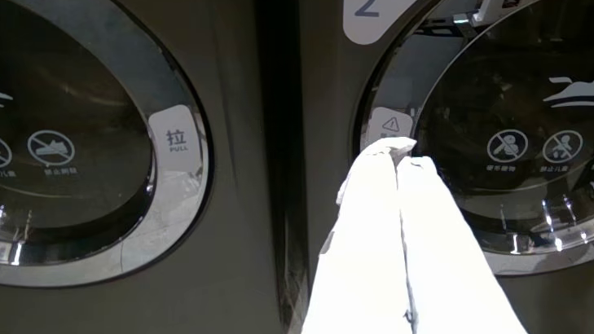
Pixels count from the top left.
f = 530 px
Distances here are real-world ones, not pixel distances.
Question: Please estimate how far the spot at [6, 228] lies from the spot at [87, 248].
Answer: 4.4 in.

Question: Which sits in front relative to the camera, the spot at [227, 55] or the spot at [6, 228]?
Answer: The spot at [227, 55].

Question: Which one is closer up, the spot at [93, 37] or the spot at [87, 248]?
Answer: The spot at [93, 37].

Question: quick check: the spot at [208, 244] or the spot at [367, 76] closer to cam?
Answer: The spot at [367, 76].

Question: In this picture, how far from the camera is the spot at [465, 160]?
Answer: 28.5 in.

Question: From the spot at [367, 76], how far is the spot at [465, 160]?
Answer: 7.8 in.

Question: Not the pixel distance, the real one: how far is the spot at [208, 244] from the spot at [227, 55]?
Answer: 13.1 in.

